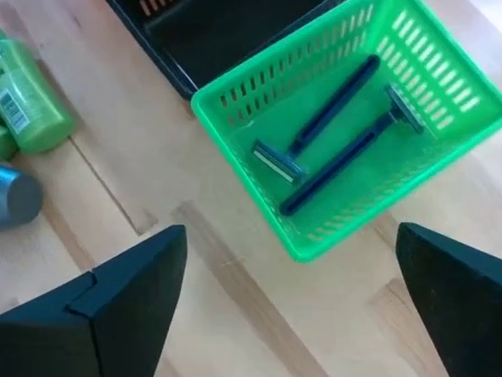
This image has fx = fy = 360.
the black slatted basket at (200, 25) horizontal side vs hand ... left
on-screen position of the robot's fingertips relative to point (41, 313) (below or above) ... above
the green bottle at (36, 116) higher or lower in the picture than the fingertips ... higher
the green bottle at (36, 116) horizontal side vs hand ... left
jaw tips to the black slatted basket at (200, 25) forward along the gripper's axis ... 20 cm
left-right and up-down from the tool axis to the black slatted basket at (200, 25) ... 6 cm left / 7 cm up
